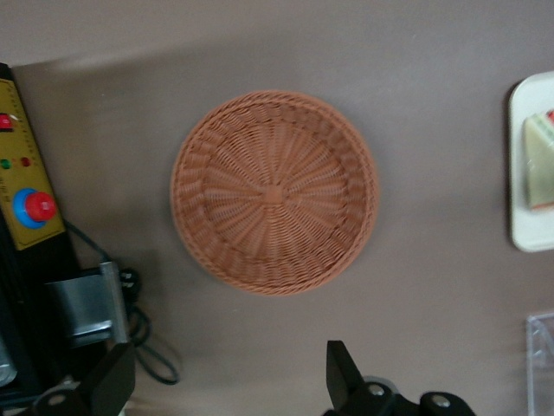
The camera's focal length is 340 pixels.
the depth at the spot at (144,303) (centimeters)? Just the number.

57.4

Length of the straight line joining the tray at pixel (522,227) and the spot at (466,372) (centimeters)? Just the number.

27.3

At what distance from the camera does the tray at pixel (522,227) appear (centimeters)? Just the number.

52.7

